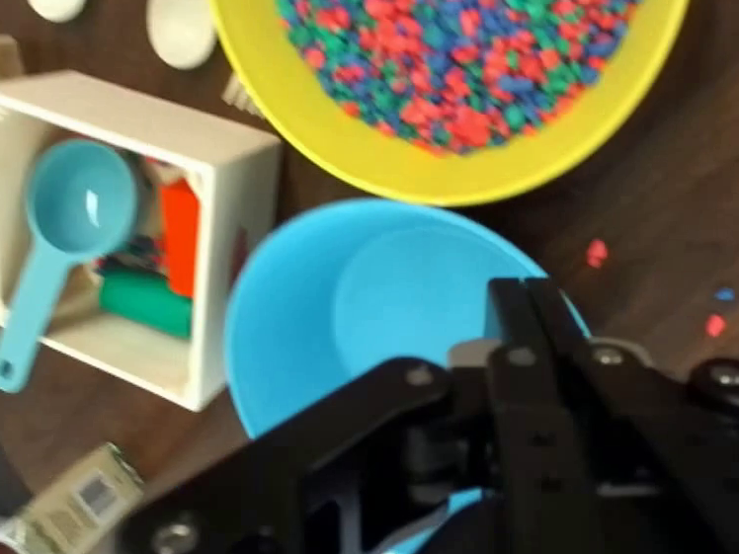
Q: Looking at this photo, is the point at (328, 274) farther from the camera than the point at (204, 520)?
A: Yes
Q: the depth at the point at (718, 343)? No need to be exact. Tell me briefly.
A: Somewhere near 32 centimetres.
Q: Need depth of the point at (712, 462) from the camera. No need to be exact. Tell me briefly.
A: Maybe 9 centimetres.
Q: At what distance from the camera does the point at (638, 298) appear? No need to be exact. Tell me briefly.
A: Approximately 33 centimetres.
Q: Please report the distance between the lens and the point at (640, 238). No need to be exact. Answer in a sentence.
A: It's 32 centimetres away.
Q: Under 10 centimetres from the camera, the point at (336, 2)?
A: No
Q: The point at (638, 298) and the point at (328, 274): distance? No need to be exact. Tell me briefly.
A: Around 15 centimetres.
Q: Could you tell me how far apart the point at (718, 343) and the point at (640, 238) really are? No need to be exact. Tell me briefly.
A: Roughly 6 centimetres in a straight line.
